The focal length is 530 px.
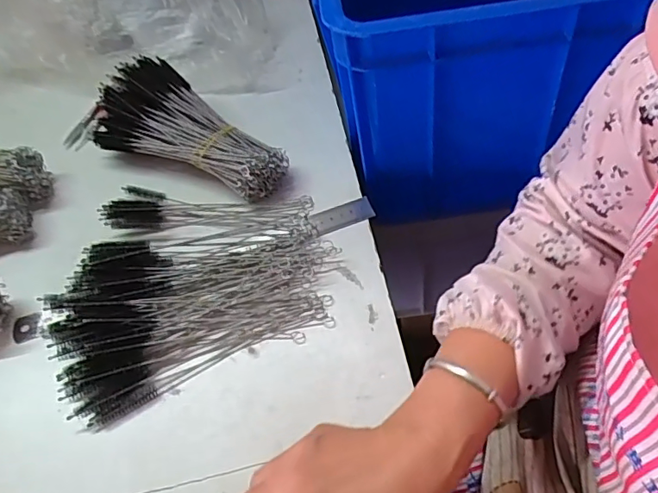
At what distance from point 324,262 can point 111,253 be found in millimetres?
189

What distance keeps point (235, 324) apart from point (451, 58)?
27.8 cm

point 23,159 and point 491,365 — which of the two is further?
point 23,159

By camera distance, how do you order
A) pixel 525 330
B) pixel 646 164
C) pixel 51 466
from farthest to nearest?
1. pixel 51 466
2. pixel 525 330
3. pixel 646 164

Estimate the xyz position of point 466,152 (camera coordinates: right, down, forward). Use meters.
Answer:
(0.134, -0.092, 0.507)

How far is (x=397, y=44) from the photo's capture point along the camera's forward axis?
40.3 centimetres

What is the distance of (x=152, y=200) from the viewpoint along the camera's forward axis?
1.737ft

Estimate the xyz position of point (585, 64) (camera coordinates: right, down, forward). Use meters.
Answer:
(0.216, -0.154, 0.430)

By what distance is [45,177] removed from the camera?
1.873 feet

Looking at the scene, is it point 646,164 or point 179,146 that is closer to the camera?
point 646,164

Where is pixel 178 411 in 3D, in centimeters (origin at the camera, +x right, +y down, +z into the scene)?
(-11.5, 12.6, 41.4)

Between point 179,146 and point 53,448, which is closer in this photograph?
point 53,448

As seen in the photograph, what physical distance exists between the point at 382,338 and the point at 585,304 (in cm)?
16.0

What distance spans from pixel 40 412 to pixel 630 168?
17.69 inches

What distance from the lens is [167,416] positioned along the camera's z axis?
41.3 centimetres

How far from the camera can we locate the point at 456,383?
306 millimetres

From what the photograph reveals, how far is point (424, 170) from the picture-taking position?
52.1 cm

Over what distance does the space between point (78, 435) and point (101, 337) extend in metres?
0.07

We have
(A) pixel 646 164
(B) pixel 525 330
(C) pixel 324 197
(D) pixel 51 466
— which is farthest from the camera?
(C) pixel 324 197

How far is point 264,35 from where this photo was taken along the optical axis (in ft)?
2.23

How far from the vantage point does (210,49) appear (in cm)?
60.7

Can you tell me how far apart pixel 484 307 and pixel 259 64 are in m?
0.46

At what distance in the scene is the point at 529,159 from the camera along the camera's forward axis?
1.683 ft
